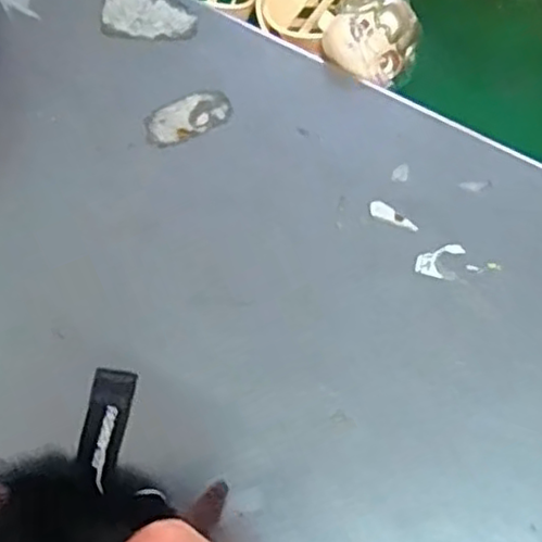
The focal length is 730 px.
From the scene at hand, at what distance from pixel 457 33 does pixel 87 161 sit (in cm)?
21.1

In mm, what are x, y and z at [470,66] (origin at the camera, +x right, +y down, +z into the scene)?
(107, -109, 391)

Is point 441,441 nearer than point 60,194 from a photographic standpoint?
Yes

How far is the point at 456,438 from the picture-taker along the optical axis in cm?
31.3

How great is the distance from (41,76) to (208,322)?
155mm

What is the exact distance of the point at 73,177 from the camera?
348mm

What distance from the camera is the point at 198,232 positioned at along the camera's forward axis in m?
0.334

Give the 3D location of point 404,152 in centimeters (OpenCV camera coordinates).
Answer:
(6.5, -5.7, 35.2)

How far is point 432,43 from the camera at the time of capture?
0.392 metres

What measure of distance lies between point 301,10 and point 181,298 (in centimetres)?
18.3

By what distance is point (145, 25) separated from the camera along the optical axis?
1.215 feet

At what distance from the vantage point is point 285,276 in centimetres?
33.0

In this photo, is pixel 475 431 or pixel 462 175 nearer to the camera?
pixel 475 431

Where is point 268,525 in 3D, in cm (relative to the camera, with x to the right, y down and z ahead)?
(-0.1, 10.6, 30.0)

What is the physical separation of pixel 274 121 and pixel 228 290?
89 mm

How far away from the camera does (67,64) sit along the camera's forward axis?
1.208ft

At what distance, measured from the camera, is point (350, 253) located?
1.101 ft

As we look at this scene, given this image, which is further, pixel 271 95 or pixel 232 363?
pixel 271 95

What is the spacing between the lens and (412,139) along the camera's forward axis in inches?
13.99

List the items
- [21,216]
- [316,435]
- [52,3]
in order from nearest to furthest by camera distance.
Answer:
[316,435] < [21,216] < [52,3]

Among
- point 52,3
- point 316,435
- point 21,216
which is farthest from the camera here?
point 52,3

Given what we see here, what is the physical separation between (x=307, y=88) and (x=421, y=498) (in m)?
0.201

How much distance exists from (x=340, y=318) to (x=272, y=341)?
3.3 cm
